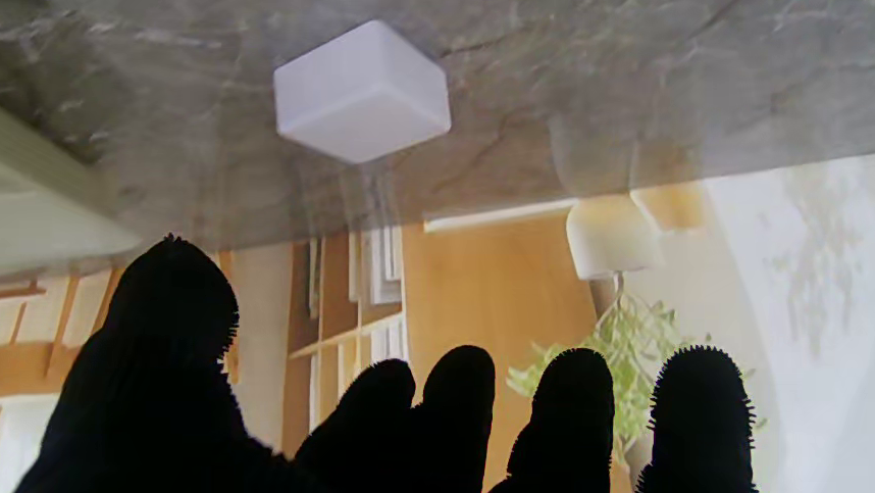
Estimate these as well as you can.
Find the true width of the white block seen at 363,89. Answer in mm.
74 mm, roughly.

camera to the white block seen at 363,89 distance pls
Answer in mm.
Depth: 217 mm.

